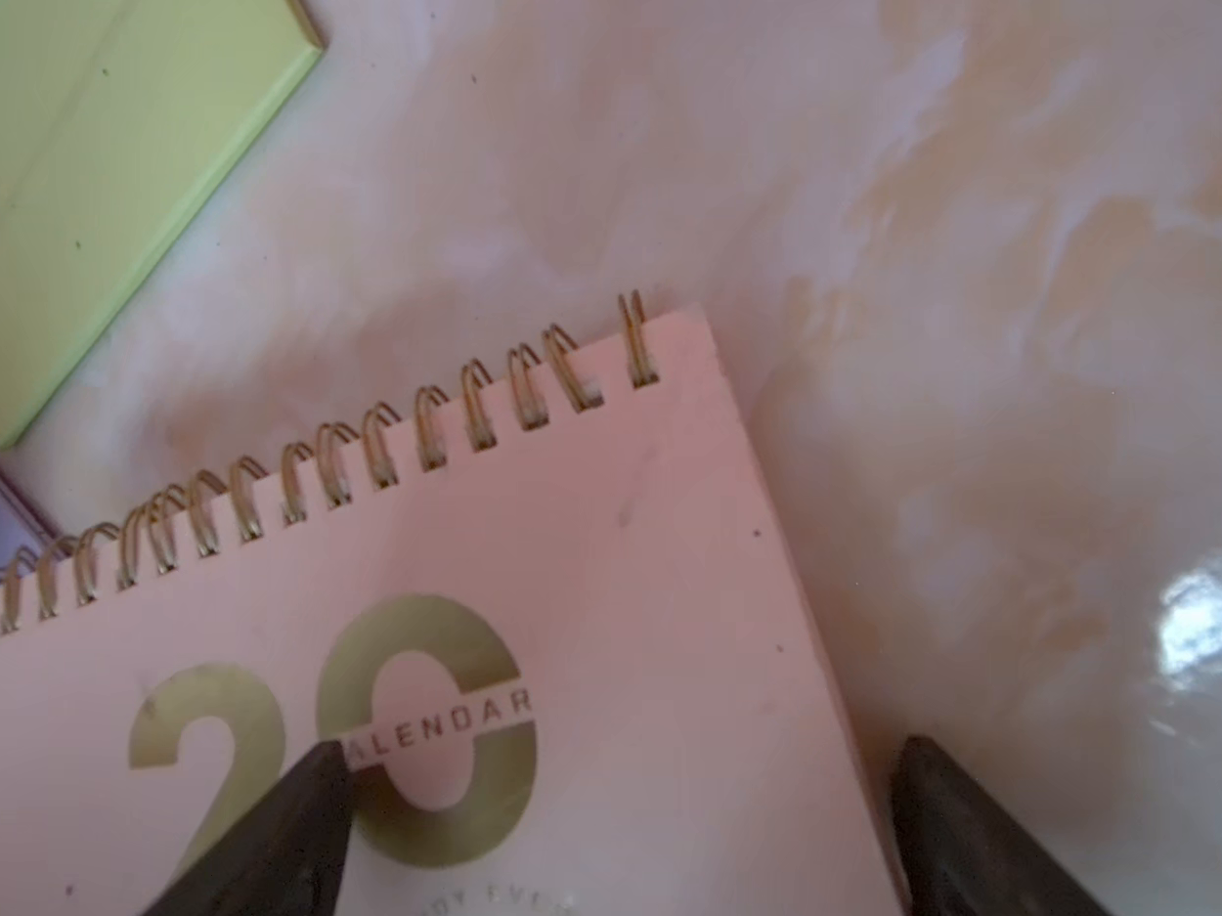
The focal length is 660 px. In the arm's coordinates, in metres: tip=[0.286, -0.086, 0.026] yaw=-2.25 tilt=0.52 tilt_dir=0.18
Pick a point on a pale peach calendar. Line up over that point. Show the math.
Pale peach calendar: at (497, 590)
Going straight down, the gripper lands at: (618, 782)
Error right in the image ≈ -0.017 m
Error up in the image ≈ 0.026 m
Image right, in the arm's axes = (cos(yaw), sin(yaw)) = (cos(-2.25), sin(-2.25)) = (-0.628, -0.778)
Image up, in the arm's axes = (-sin(yaw), cos(yaw)) = (0.778, -0.628)
Move = error right × image right + error up × image up = -0.017 × (-0.628, -0.778) + 0.026 × (0.778, -0.628) = (0.031, -0.003) m
Target = tip + move = (0.286, -0.086) + (0.031, -0.003) = (0.317, -0.089) m
Distance to move = √(0.031² + (-0.003)²) = 0.031 m
Lined up already (within 0.02 m)? 0.031 ≥ 0.02, so no
